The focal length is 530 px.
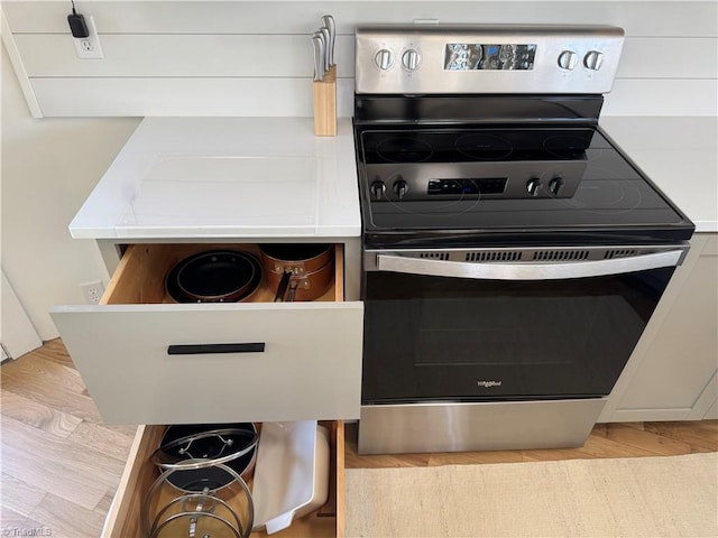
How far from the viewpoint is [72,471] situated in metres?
1.49

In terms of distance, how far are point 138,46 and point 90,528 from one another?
124 centimetres

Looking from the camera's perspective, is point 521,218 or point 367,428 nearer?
point 521,218

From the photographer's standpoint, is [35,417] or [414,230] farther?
[35,417]

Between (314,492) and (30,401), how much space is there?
1.10 meters

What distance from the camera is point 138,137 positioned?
4.34ft

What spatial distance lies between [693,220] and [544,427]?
27.5 inches

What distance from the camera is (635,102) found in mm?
1480

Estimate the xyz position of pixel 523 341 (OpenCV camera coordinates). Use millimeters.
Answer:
(383, 169, 1228)

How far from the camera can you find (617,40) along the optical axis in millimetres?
1295

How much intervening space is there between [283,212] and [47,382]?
1.19m

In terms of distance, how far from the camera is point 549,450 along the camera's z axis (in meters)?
1.59

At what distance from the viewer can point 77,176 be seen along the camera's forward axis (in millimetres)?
1530

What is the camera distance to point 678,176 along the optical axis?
4.09 feet

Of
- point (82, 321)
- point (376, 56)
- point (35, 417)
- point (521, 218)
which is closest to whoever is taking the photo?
point (82, 321)

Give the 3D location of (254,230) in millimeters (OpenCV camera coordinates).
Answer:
(-203, -75, 1019)

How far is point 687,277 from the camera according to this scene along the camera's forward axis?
1212 mm

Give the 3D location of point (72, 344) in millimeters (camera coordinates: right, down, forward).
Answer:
(-506, 134, 930)

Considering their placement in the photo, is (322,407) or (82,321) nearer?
(82,321)

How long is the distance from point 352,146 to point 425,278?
1.39ft

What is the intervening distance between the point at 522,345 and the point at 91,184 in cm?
129

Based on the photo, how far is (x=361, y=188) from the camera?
115cm

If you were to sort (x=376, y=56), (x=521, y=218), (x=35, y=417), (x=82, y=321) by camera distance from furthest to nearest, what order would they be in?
(x=35, y=417) → (x=376, y=56) → (x=521, y=218) → (x=82, y=321)
